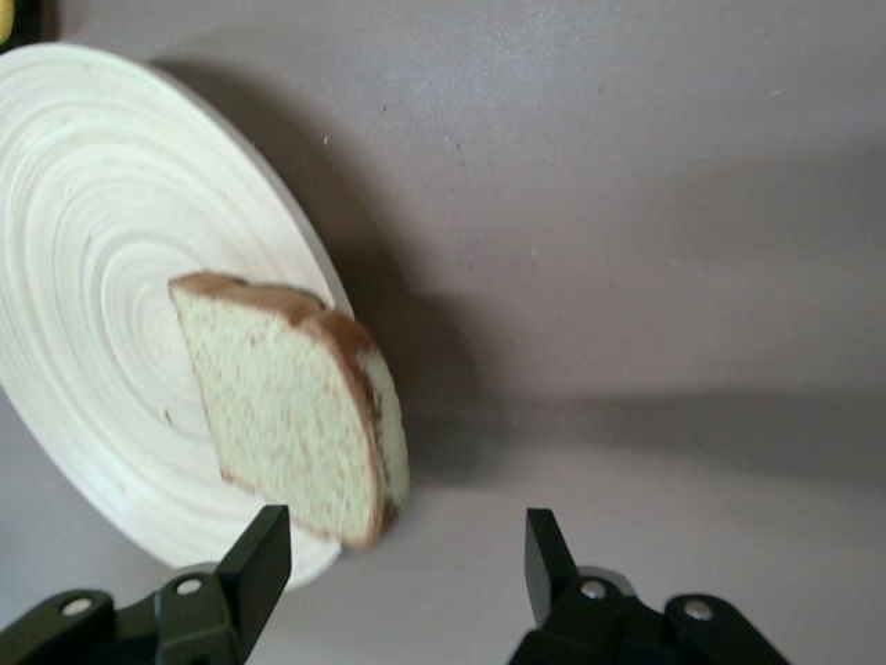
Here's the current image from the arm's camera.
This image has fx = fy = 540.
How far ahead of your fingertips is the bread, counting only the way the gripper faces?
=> 5.5 cm
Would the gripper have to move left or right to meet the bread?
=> left
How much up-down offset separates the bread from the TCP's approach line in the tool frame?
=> up 2.4 cm
